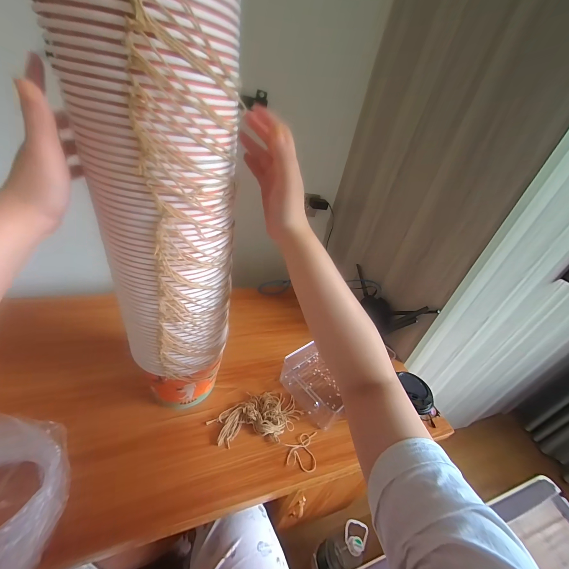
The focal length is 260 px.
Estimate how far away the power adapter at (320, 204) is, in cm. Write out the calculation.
Edge pixels: (309, 203), (329, 203)
Physical size ≈ 7.6 cm
Apparent size = 329 - 309 = 20 px
Depth = focal length · physical size / apparent size = 260 · 7.6 / 20 = 98.8 cm
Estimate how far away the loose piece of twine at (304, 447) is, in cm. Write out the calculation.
Edge pixels: (304, 433), (305, 472)
Physical size ≈ 7.6 cm
Apparent size = √((305 - 304)² + (472 - 433)²) = 39 px
Depth = focal length · physical size / apparent size = 260 · 7.6 / 39 = 50.7 cm
